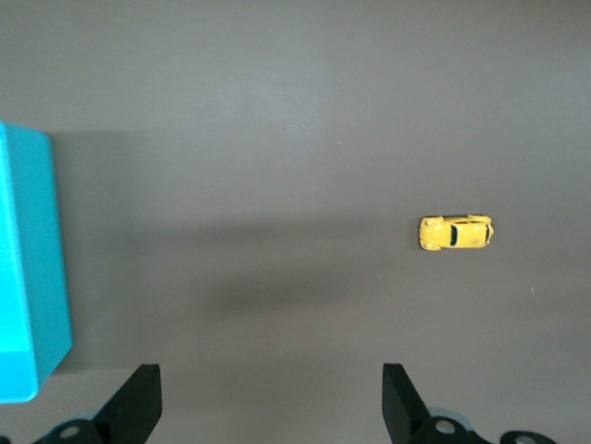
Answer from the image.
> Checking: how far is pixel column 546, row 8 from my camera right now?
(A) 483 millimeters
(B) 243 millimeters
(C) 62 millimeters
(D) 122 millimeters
(A)
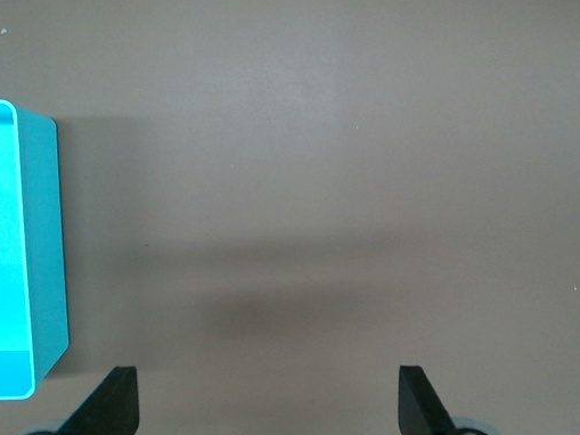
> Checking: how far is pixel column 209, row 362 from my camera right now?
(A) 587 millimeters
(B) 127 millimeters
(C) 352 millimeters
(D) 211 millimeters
(A)
